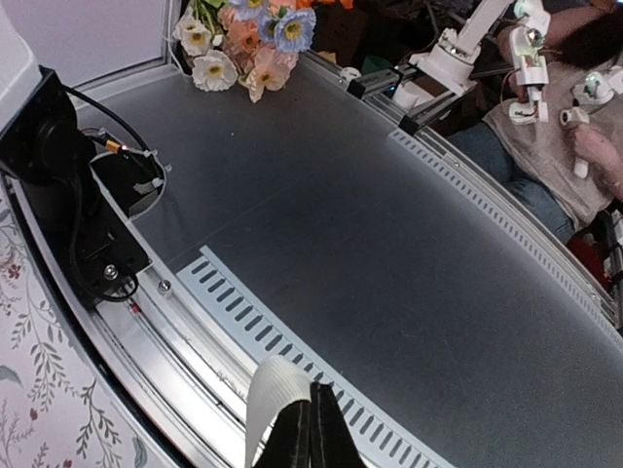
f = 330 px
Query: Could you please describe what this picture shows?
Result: A dark, flat work surface edged with metal framing and slotted strips is seen from above, with colourful flowers at the top, robotic equipment around the edges and part of a person at the right.
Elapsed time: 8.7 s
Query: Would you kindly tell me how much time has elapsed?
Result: The elapsed time is 8.7 seconds.
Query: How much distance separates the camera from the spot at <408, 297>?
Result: 310 mm
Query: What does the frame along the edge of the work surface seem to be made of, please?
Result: Silver-coloured metal, probably aluminium
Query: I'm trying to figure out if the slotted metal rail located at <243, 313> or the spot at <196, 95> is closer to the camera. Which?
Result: the slotted metal rail located at <243, 313>
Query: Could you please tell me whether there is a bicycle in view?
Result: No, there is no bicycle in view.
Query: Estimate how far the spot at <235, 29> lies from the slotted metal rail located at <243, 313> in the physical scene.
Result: 374 mm
